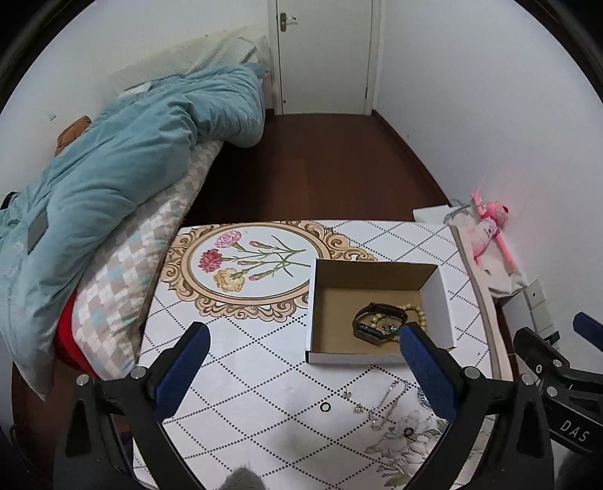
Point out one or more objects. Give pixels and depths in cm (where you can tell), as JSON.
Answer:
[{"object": "small black ring", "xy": [325, 407]}, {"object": "black band", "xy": [368, 329]}, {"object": "teal quilt", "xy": [113, 177], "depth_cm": 31.6}, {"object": "thin silver chain", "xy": [384, 405]}, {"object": "open cardboard box", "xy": [439, 298], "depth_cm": 26.8}, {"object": "wooden bead bracelet", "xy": [419, 313]}]

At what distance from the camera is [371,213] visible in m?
1.078

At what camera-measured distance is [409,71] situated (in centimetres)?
104.8

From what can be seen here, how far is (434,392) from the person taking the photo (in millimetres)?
68

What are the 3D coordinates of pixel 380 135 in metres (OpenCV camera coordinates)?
(0.620, -0.974, 1.622)

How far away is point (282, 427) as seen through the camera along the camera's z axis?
0.744ft

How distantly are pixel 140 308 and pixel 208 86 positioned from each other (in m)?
1.084

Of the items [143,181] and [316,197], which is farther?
[316,197]

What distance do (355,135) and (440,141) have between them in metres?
0.780

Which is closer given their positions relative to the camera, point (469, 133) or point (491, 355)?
point (491, 355)

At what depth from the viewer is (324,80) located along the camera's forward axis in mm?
1609

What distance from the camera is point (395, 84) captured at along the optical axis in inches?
50.58

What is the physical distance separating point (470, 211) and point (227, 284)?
0.907 m

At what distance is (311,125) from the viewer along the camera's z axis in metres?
1.710

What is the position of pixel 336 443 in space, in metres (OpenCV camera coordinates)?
(0.041, 0.228, 0.212)

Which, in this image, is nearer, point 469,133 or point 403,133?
point 469,133

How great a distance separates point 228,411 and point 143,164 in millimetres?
471

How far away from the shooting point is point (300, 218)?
3.473ft
